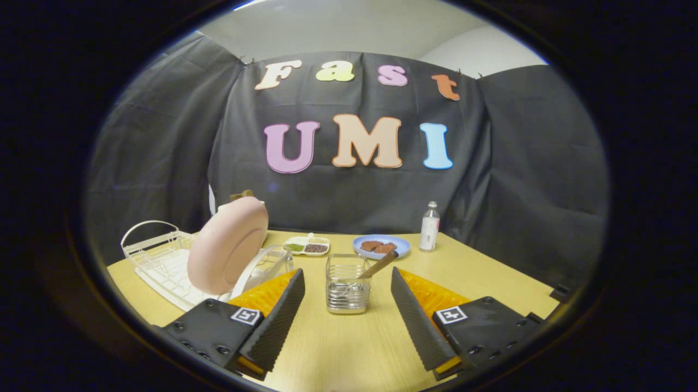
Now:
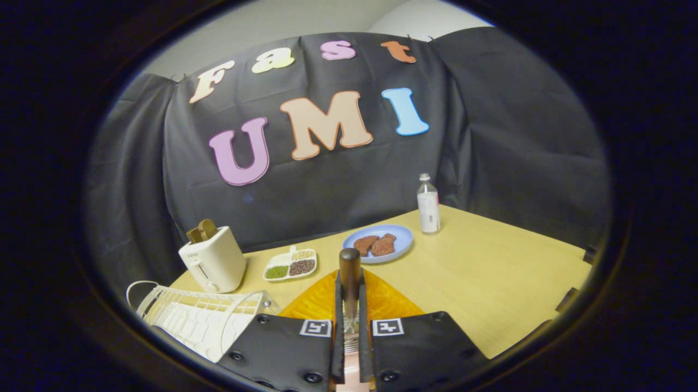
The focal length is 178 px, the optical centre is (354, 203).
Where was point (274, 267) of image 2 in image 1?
[291, 244]
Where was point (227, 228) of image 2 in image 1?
[262, 203]
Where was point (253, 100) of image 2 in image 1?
[312, 105]
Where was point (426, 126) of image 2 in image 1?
[450, 163]
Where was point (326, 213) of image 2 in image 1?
[344, 216]
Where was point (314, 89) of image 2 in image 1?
[365, 109]
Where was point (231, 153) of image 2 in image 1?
[281, 144]
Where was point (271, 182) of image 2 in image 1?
[307, 177]
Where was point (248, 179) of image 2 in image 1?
[289, 170]
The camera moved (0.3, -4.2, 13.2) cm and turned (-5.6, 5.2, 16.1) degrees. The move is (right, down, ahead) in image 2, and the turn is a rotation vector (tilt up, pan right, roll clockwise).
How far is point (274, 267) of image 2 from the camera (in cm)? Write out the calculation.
In image 1: (291, 244)
Lens distortion: too large to triangulate
Estimated depth: about 46.4 cm
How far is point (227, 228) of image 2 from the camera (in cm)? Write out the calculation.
In image 1: (262, 203)
Lens distortion: too large to triangulate
Estimated depth: about 45.9 cm
